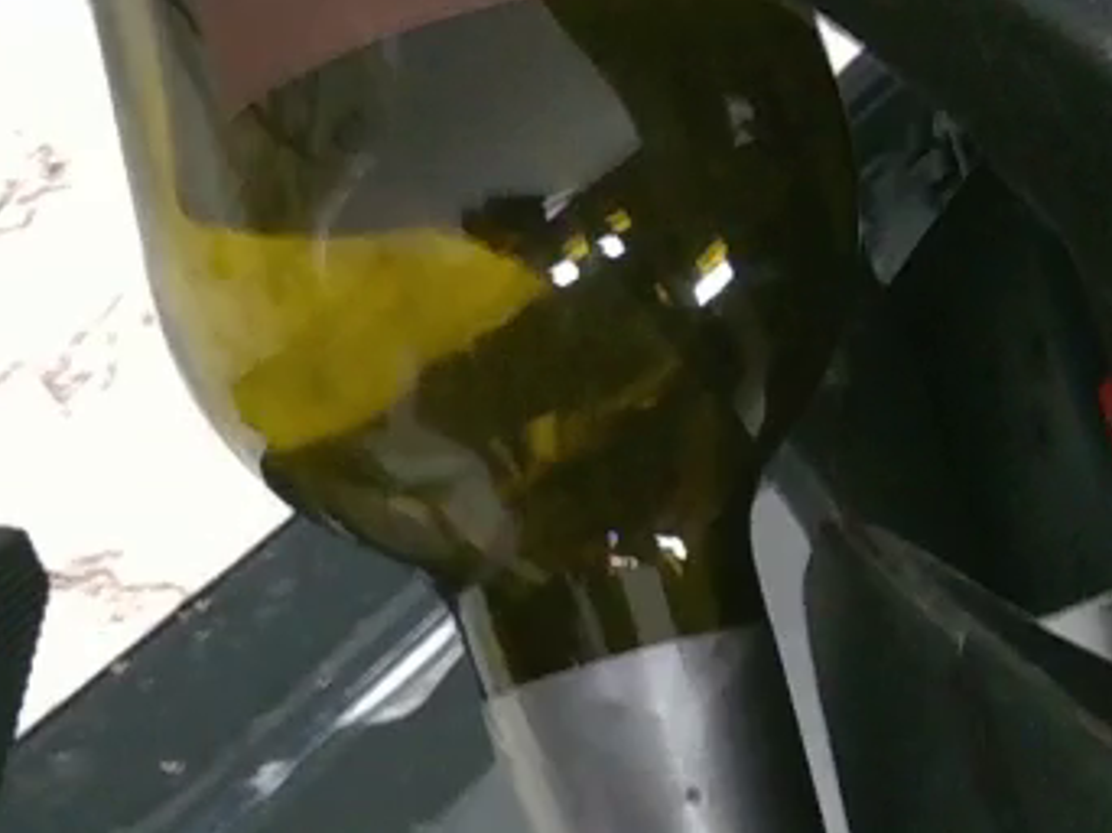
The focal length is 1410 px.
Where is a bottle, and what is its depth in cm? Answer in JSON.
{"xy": [489, 128], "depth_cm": 11.1}
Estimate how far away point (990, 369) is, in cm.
16.2
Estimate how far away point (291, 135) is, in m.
0.11
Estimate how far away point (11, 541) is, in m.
0.14
